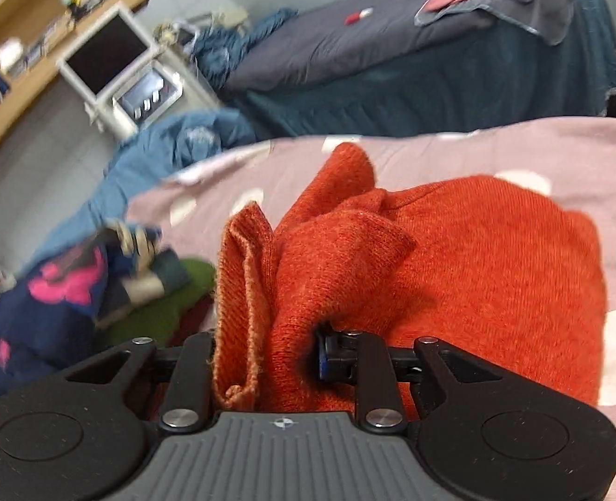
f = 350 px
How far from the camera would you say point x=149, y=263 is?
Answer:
34.0cm
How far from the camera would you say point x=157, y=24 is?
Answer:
169.8cm
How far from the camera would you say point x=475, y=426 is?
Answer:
5.3cm
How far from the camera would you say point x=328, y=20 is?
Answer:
112.4cm
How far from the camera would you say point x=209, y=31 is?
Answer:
143.6cm
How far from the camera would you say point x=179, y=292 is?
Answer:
36.5cm
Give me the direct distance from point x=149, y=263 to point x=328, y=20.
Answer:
122.2cm
